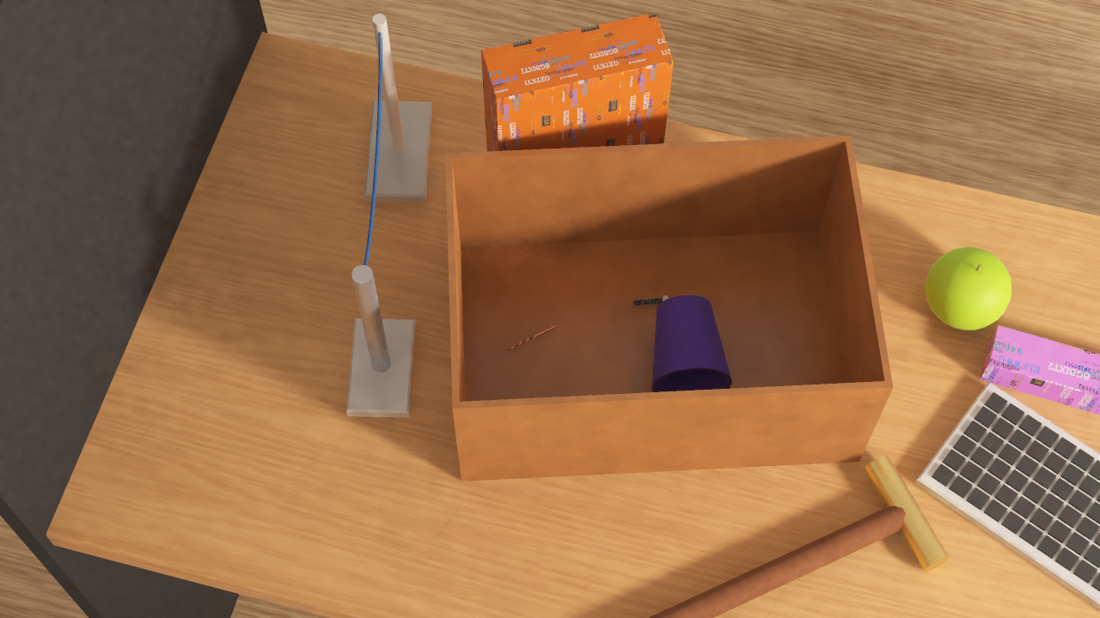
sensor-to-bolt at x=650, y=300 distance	1.61 m
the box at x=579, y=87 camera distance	1.48 m
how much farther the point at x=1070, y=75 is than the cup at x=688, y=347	1.11 m
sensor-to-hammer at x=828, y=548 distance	1.48 m
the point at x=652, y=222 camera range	1.62 m
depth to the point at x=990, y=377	1.57 m
